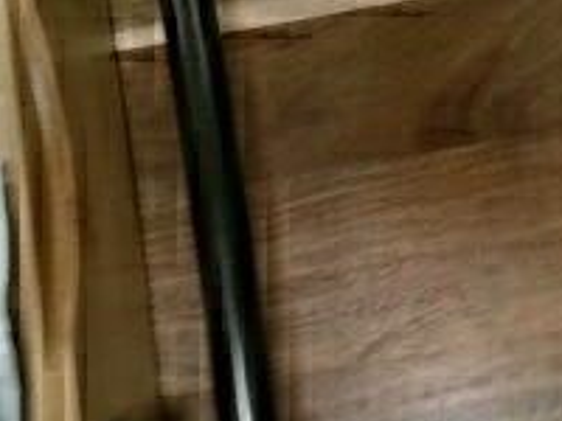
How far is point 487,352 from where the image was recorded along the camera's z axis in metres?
0.364

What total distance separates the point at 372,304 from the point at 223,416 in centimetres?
9.4

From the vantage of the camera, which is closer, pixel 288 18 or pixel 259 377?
pixel 259 377

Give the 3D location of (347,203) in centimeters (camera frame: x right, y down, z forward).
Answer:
(2.9, -0.3, 38.5)

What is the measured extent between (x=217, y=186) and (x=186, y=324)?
8.9 cm

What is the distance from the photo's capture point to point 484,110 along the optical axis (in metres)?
0.380

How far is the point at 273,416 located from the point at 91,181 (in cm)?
11.4

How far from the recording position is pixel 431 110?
38.4 centimetres

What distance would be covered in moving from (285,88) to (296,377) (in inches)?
5.10

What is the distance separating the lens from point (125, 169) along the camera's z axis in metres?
0.389

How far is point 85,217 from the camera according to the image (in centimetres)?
32.8

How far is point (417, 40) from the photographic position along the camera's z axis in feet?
1.279

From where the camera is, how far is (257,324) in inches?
12.45

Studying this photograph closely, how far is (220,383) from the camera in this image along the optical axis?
1.025ft

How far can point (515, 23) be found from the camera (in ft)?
1.258

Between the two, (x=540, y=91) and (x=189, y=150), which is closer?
(x=189, y=150)

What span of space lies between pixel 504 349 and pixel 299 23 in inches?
6.84

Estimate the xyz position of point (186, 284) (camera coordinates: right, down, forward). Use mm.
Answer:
(-41, 33, 391)

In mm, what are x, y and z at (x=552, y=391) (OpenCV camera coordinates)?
(114, 77, 357)

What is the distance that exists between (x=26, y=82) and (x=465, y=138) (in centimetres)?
18.2
